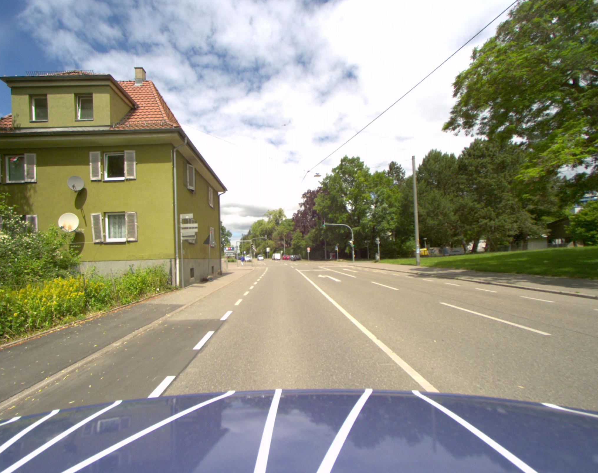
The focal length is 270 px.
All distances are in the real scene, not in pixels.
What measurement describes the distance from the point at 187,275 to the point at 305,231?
6034 cm

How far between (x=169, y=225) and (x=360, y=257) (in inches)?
1779

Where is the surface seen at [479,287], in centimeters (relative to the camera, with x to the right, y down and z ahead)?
(795, 228, 1241)

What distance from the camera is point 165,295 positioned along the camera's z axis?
1027cm

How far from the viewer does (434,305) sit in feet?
26.9

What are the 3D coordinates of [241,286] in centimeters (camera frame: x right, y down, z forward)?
(-323, 274, 1427)

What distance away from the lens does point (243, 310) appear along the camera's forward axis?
790 cm

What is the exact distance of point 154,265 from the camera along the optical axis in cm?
1123

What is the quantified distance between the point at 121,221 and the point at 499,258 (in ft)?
90.9

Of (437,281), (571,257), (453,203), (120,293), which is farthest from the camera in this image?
(453,203)

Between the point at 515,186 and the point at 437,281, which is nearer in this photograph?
the point at 515,186

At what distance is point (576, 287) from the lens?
10.7m

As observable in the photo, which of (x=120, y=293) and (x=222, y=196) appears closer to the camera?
(x=120, y=293)

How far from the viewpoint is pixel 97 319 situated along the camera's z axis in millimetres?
6355

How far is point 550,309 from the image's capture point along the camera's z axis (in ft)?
25.3

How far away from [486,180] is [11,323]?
4318 centimetres

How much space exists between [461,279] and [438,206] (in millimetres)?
26860

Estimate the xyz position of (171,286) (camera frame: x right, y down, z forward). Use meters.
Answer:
(-5.63, 2.20, 11.16)

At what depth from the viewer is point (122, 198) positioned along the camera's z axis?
37.3ft

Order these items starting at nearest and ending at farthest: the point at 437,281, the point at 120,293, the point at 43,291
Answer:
1. the point at 43,291
2. the point at 120,293
3. the point at 437,281

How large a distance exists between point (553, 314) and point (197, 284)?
46.3ft

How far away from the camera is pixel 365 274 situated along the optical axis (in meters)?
19.5

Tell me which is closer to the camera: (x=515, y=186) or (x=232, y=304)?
(x=232, y=304)
